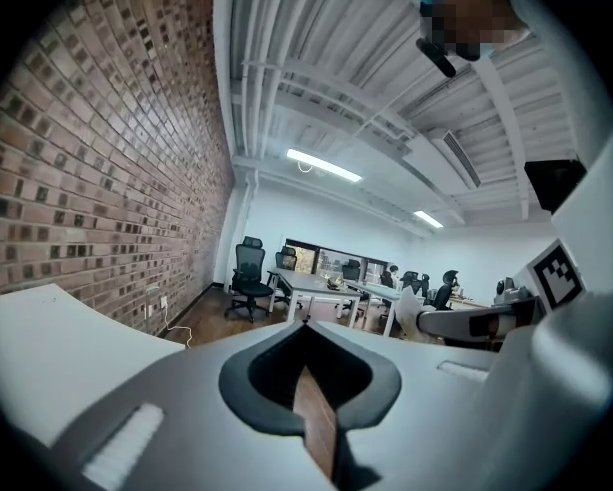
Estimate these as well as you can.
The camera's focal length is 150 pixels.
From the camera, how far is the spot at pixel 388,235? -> 4067mm
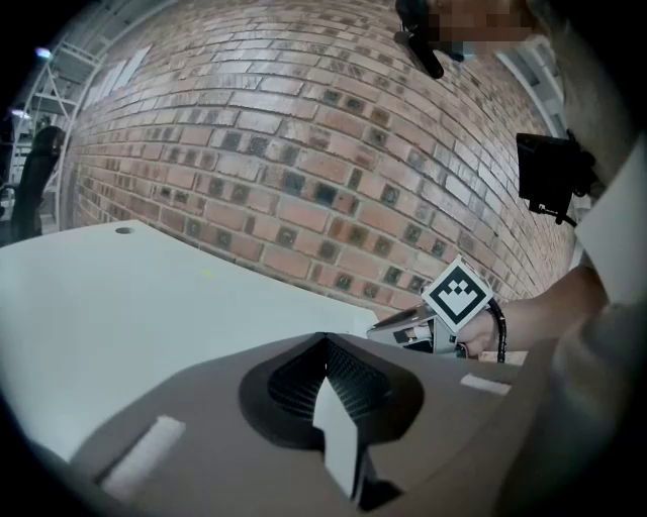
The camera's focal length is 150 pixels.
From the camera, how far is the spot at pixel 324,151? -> 297mm
